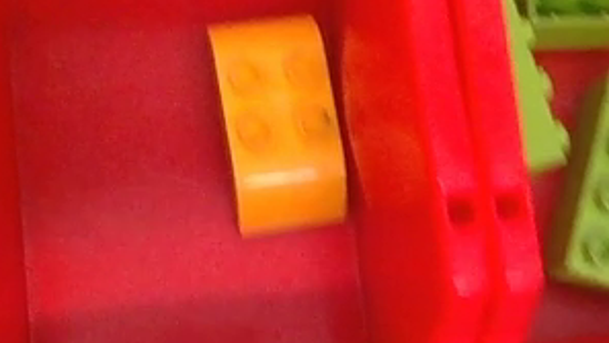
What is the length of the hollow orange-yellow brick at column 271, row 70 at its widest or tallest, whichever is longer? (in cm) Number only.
6.0
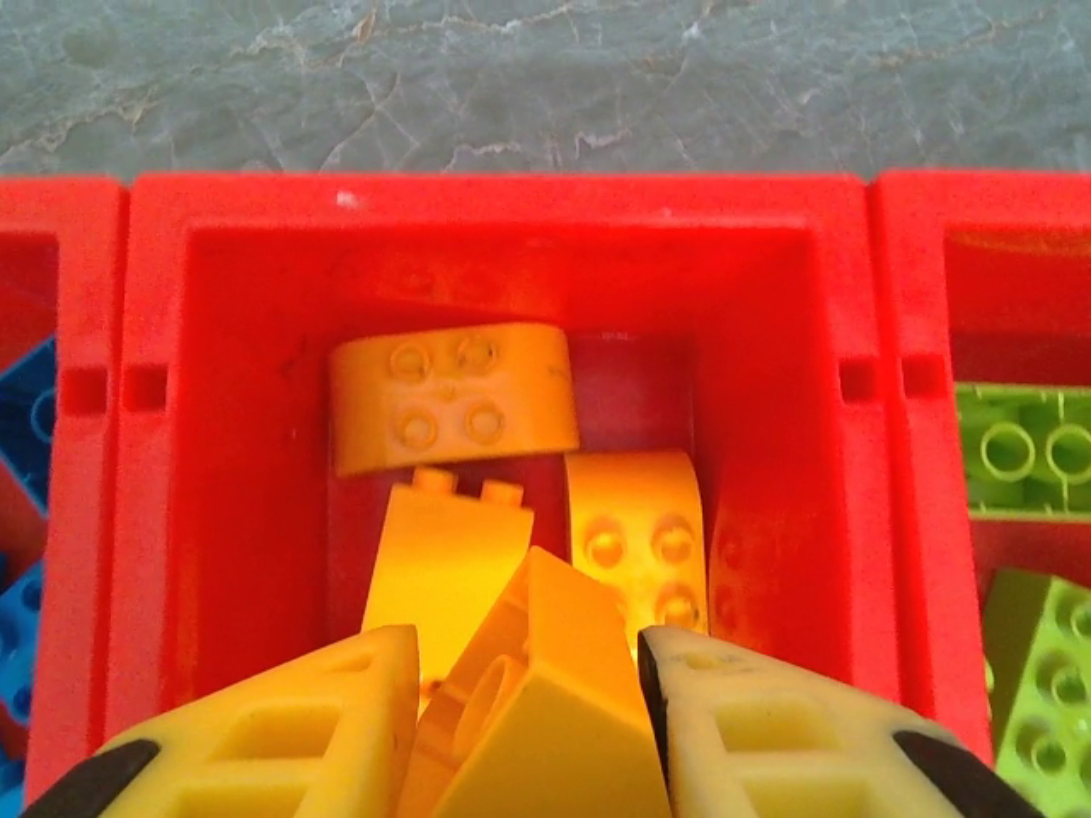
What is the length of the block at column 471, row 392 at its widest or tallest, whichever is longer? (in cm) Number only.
6.1
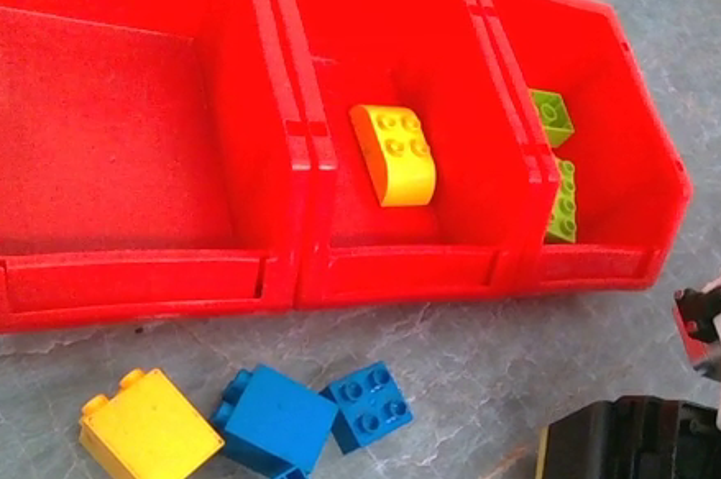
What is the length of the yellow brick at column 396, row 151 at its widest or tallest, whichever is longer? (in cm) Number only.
5.7
